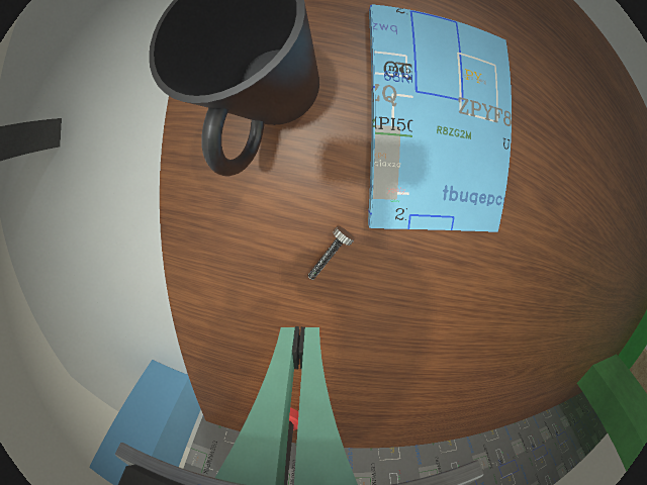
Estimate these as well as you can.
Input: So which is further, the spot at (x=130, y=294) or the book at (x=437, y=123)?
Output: the spot at (x=130, y=294)
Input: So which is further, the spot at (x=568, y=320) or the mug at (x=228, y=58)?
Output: the spot at (x=568, y=320)
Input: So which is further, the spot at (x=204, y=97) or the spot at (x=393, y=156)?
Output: the spot at (x=393, y=156)
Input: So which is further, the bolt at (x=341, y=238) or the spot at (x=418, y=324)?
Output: the spot at (x=418, y=324)
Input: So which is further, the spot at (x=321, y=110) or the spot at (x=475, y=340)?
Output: the spot at (x=475, y=340)
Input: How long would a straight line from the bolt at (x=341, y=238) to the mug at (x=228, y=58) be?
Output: 16.7 centimetres
